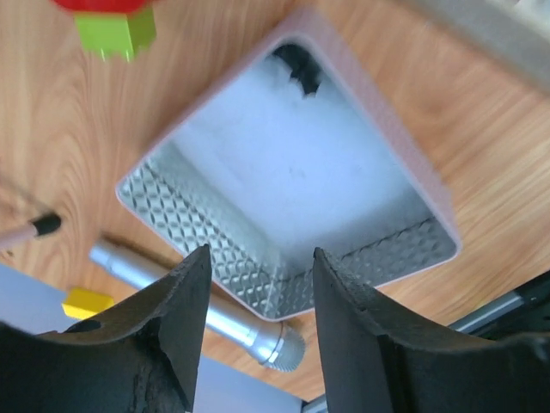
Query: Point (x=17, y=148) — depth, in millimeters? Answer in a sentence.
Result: Looking through the camera, point (x=17, y=148) is about 310 mm away.
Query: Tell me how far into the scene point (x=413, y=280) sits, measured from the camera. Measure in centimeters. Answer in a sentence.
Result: The distance between the lens and point (x=413, y=280) is 32 cm.
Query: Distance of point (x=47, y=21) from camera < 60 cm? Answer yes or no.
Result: Yes.
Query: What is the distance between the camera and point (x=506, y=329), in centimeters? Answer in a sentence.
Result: In camera coordinates, point (x=506, y=329) has a depth of 33 cm.
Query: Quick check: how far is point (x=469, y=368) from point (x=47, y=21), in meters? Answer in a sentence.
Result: The direct distance between point (x=469, y=368) and point (x=47, y=21) works out to 0.29 m.
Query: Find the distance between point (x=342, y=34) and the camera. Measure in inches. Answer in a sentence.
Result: Point (x=342, y=34) sits 8 in from the camera.
